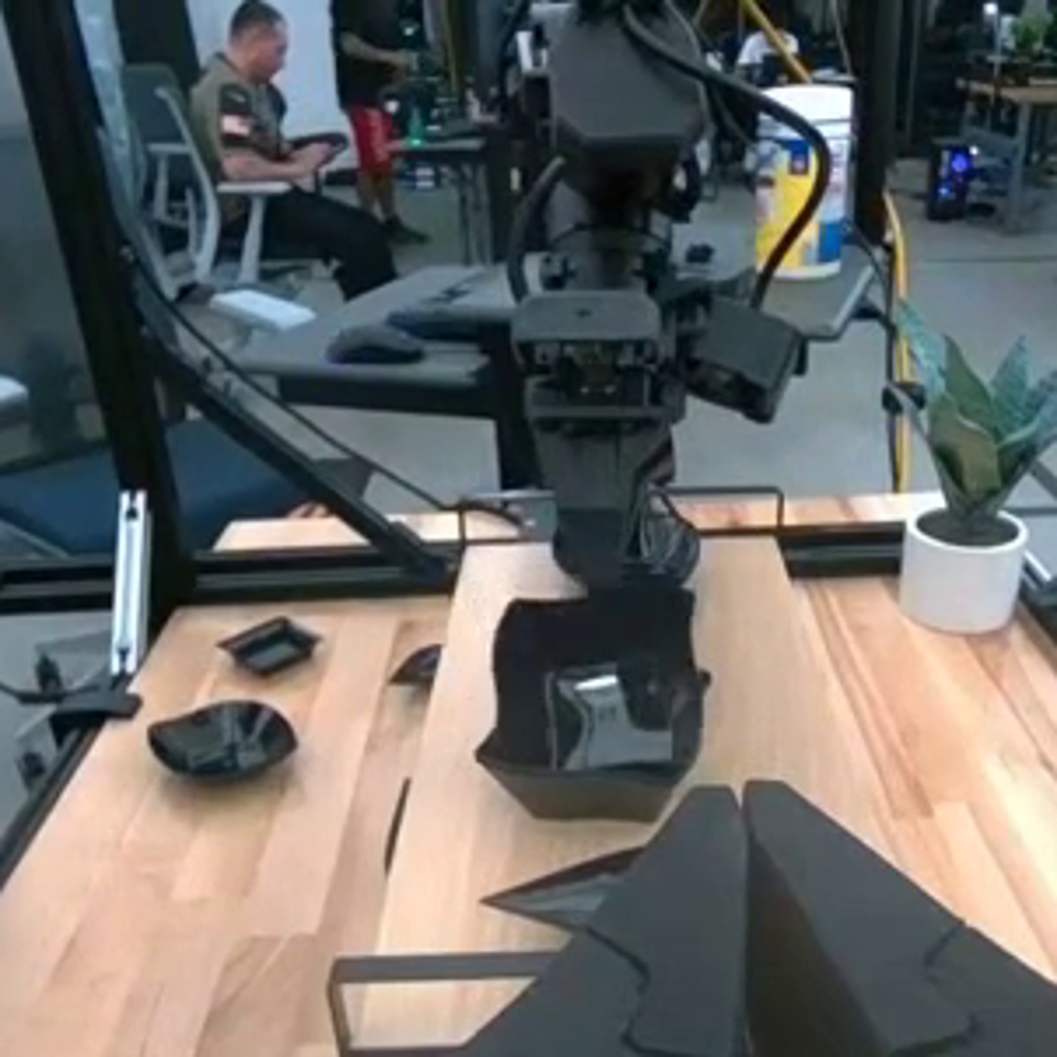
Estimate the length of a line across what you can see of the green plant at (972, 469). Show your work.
Real size ≈ 14.5 cm
Endpoints: (955, 544), (998, 364)
Size in the image = sqrt((998 - 955)^2 + (544 - 364)^2) = 185 px
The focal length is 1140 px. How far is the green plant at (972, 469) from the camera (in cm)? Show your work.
Depth = focal length * real size / size in the image = 1140 * 14.5 / 185 = 89.4 cm
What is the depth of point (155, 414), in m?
0.90
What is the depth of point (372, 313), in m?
1.53
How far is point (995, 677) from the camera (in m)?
0.85
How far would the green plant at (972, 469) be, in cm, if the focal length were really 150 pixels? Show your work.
Depth = focal length * real size / size in the image = 150 * 14.5 / 185 = 11.8 cm
